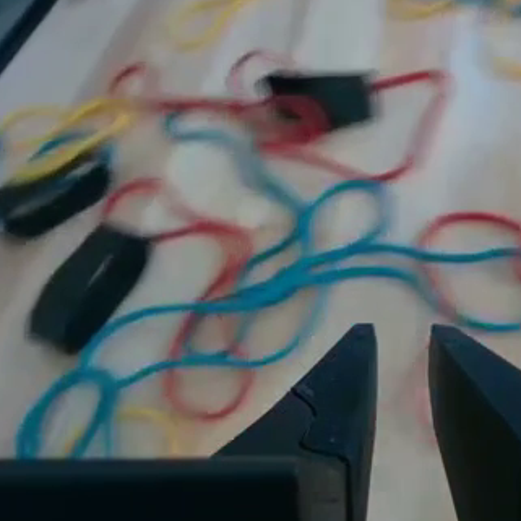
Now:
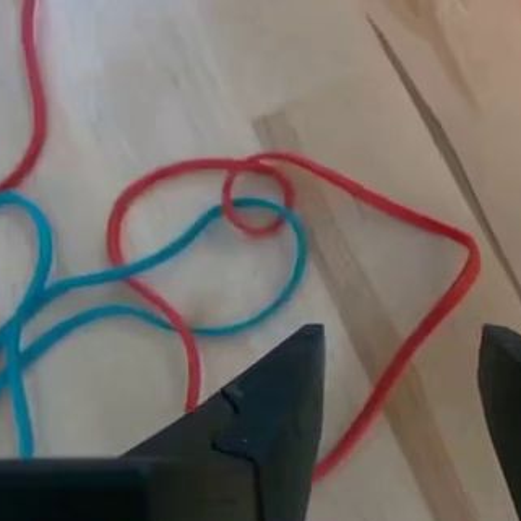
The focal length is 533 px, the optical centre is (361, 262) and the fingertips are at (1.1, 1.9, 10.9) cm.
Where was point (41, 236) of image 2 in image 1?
[381, 214]
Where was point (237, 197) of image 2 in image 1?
out of view
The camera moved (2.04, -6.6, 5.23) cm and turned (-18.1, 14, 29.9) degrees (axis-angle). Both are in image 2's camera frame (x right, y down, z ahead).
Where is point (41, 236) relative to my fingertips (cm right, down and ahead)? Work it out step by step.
In image 1: (381, 214)
Lens distortion: small
With the camera's turn undone = (381, 214) rotated by (18.1, -14, -29.9) degrees = (173, 68)
Disparity in y = 68 − 236 = -168 px
Pixels from centre = 68 − 262 = -194 px
Depth = (focal length × move down − pixels from centre × move ahead) / disparity = (533 × (-6.6) − (-194) × 5.23) / (-168) = (-3517.8 − (-1014.62)) / (-168) = -2503.18 / (-168) = 14.9 cm
Right of the camera ≈ -9.1 cm
Down from the camera ≈ -0.7 cm
From the fingertips = (right, down, depth) − fingertips = (-9.1, -0.7, 14.9) − (1.1, 1.9, 10.9) = (-10.2, -2.6, 4.0) cm
Between the fingers? no
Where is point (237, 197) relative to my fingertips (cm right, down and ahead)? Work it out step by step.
In image 1: out of view, so can't triangulate
Estimated depth ≈ 14.7 cm
Right of the camera = (x − centre x) × depth / focal length = (237 − 361) × 14.7 / 533 = -3.4 cm
Down from the camera = (y − centre y) × depth / focal length = (197 − 262) × 14.7 / 533 = -1.8 cm
From the fingertips = (right, down, depth) − fingertips = (-3.4, -1.8, 14.7) − (1.1, 1.9, 10.9) = (-4.5, -3.7, 3.8) cm
Between the fingers? no
